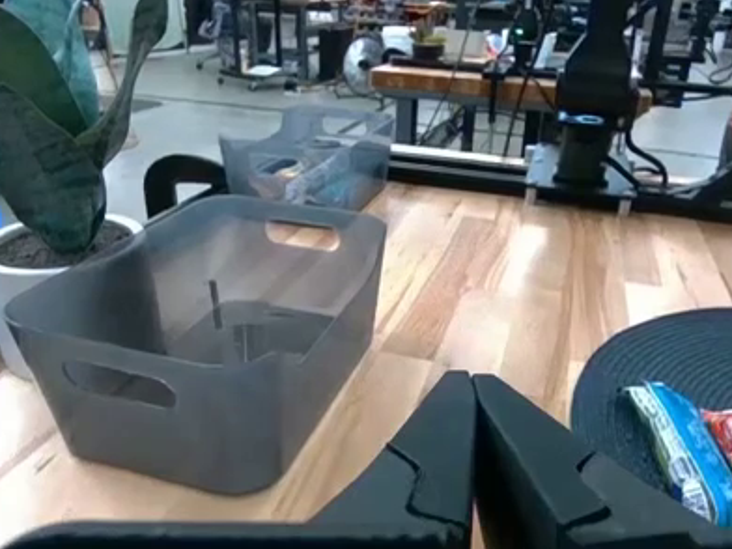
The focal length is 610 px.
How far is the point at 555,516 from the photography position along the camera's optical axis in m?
0.058

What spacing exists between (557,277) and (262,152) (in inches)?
12.52

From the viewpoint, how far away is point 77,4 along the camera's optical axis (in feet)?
1.162

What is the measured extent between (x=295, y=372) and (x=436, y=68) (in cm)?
171.0

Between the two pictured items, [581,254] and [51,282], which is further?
[581,254]

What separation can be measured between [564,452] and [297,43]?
537.4cm

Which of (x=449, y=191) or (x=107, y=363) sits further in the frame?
(x=449, y=191)

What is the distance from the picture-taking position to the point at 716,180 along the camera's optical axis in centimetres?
66.0

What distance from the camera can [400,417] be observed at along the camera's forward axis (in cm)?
35.5

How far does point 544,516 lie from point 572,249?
56.0cm

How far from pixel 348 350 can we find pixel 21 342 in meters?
0.170

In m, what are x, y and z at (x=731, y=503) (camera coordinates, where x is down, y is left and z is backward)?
(0.102, -0.162, -0.249)

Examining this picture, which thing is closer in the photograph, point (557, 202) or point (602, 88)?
point (602, 88)

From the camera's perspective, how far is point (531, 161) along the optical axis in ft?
2.577

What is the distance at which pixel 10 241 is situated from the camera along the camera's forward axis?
39.4cm

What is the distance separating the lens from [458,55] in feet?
6.559

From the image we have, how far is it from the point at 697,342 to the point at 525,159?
1.437 ft

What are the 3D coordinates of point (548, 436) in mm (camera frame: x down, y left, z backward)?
(21, -23, -75)

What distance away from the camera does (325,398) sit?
353 millimetres

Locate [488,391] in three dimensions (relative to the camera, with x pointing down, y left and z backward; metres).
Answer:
(0.018, -0.019, -0.093)

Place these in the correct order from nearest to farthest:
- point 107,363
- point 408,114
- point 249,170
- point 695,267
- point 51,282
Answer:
point 107,363, point 51,282, point 695,267, point 249,170, point 408,114

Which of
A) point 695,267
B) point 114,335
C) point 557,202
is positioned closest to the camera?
point 114,335

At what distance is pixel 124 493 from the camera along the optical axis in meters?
0.305
